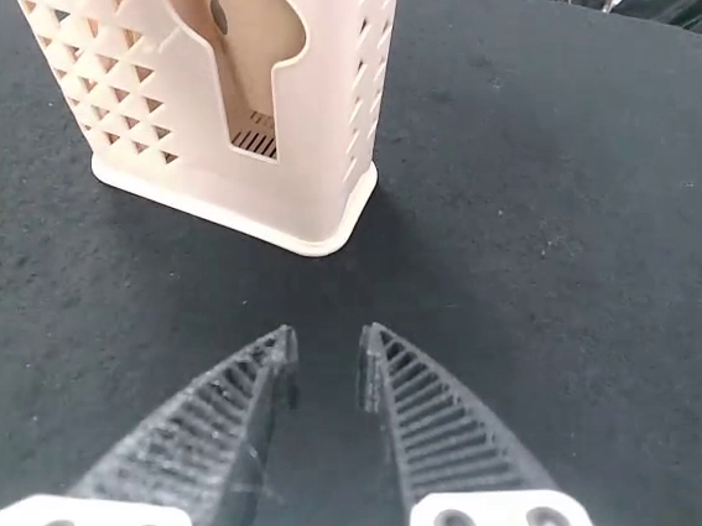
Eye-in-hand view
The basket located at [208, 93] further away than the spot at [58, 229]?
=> no
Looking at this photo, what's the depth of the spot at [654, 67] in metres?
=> approx. 0.343 m
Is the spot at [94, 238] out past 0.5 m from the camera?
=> no
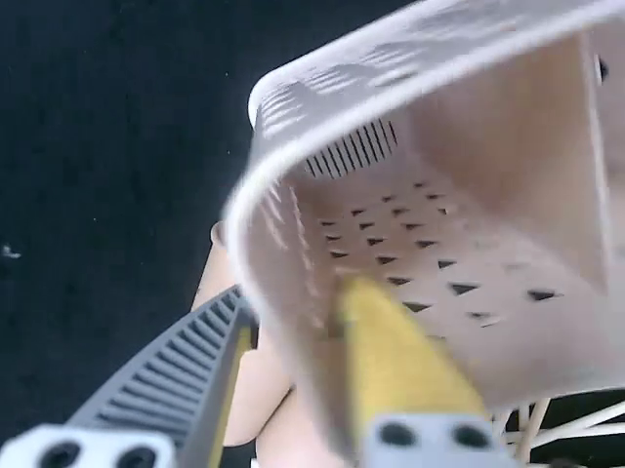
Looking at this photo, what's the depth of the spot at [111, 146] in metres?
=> approx. 0.234 m
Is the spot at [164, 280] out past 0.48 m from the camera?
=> no
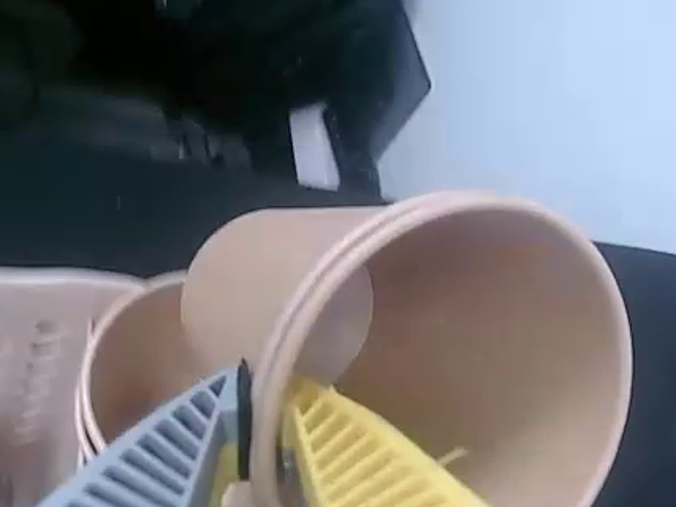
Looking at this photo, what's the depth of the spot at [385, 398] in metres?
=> approx. 0.193 m
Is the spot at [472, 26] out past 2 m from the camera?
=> no
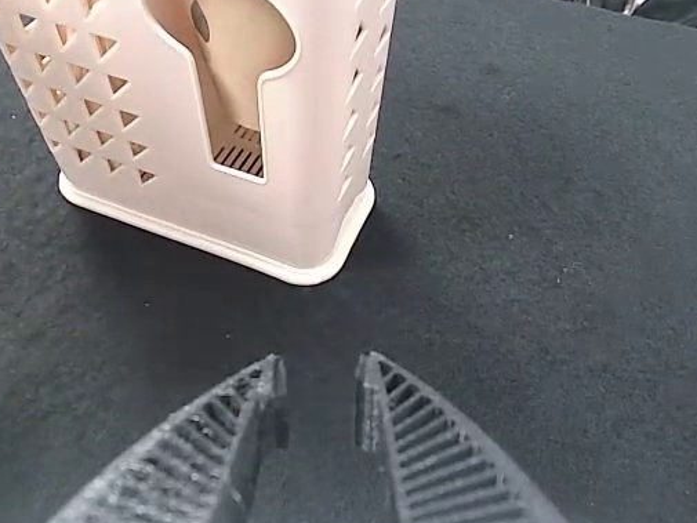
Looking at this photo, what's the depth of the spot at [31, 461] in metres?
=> approx. 0.214 m
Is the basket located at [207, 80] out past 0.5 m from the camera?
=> no
